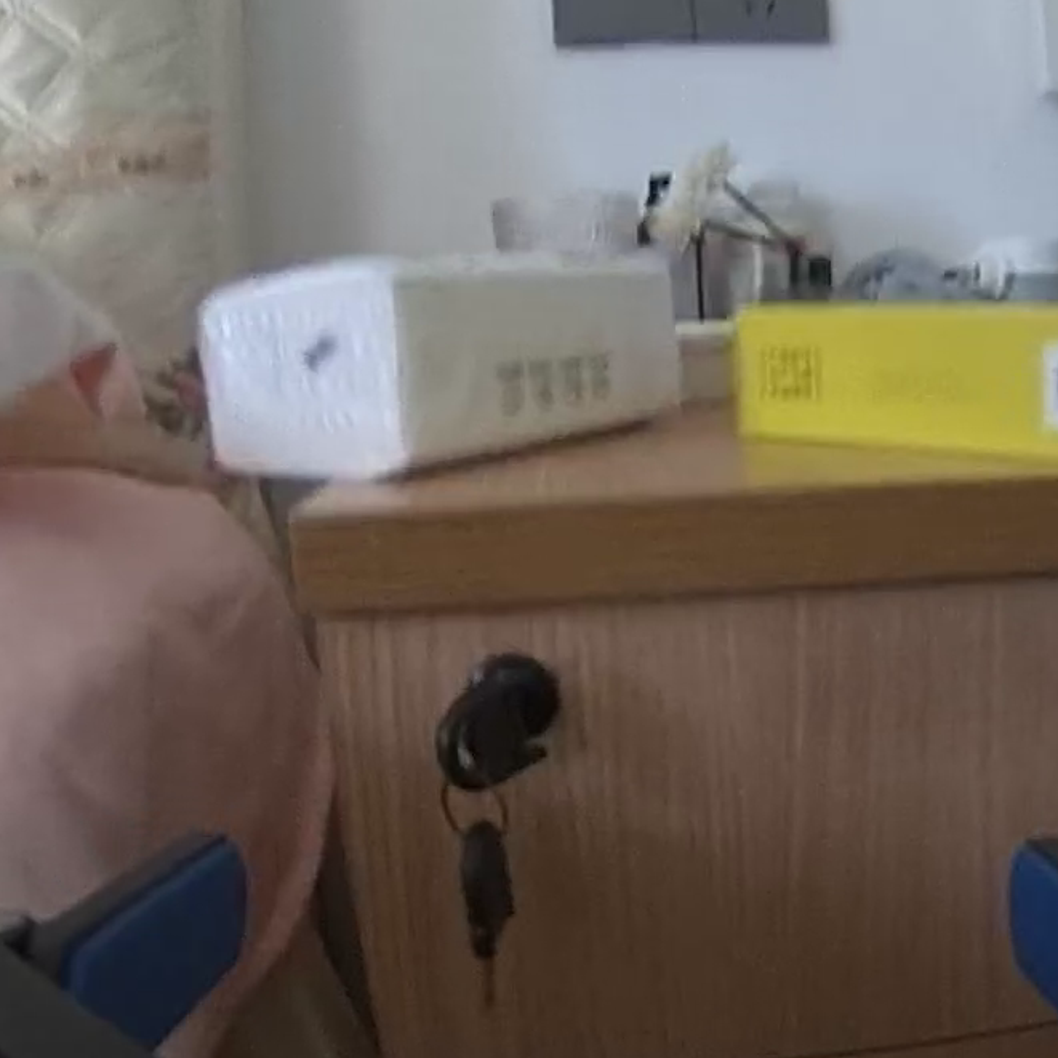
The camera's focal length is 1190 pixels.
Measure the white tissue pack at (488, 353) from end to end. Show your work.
Real size ≈ 15.4 cm
Edges: (205, 386), (674, 333)
Size in the image = √((674 − 205)² + (386 − 333)²) = 472 px
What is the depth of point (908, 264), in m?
0.638
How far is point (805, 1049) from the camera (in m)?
0.315
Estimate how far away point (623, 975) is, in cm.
30.6
